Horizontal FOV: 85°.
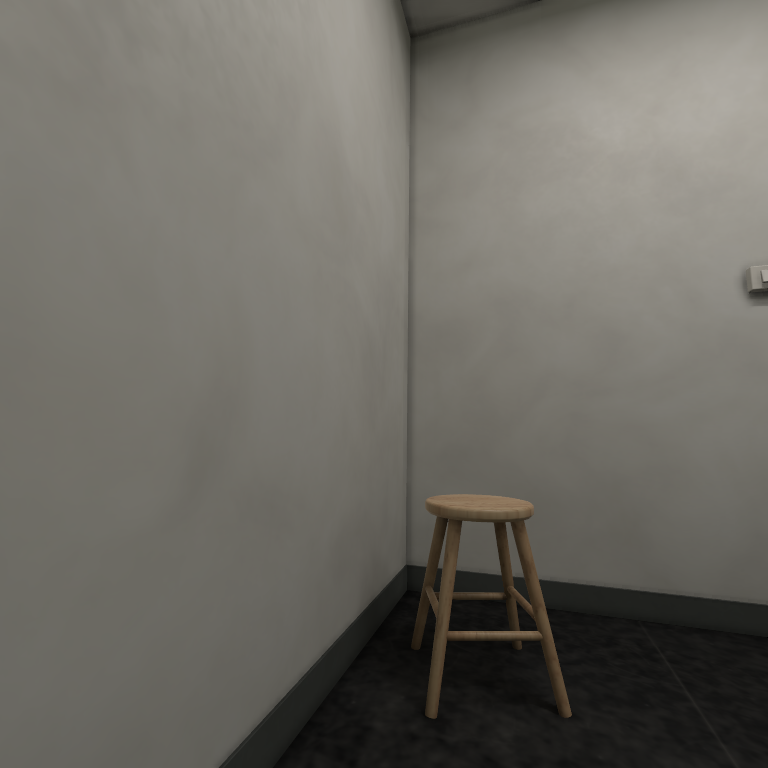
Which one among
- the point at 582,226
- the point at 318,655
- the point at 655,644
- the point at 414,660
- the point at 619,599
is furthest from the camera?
the point at 582,226

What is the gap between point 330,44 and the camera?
1.131 m

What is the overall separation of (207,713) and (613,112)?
2.302 m

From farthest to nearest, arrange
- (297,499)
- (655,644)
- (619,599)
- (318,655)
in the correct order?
1. (619,599)
2. (655,644)
3. (318,655)
4. (297,499)

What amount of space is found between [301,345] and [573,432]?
3.826 feet

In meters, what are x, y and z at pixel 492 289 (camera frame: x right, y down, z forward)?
(0.464, -0.404, 1.769)

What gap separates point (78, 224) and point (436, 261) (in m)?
1.562

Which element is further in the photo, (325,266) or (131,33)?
(325,266)

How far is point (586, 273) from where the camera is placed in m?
1.661

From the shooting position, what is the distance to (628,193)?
1653mm

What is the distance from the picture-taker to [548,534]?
1.579 metres

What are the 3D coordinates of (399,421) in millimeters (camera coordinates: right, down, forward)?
(63, 153, 1693)

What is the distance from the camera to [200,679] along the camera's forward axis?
0.618m

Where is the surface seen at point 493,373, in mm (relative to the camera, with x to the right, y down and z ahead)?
(456, -44, 1721)

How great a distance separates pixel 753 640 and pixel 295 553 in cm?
150.1

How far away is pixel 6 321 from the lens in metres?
0.394

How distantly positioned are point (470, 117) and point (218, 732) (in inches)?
89.50

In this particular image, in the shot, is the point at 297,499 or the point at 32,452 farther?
the point at 297,499

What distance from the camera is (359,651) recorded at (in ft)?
3.927

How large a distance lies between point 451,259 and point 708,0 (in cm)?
141.2

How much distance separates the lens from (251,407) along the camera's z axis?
754mm

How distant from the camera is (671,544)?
145.5 cm
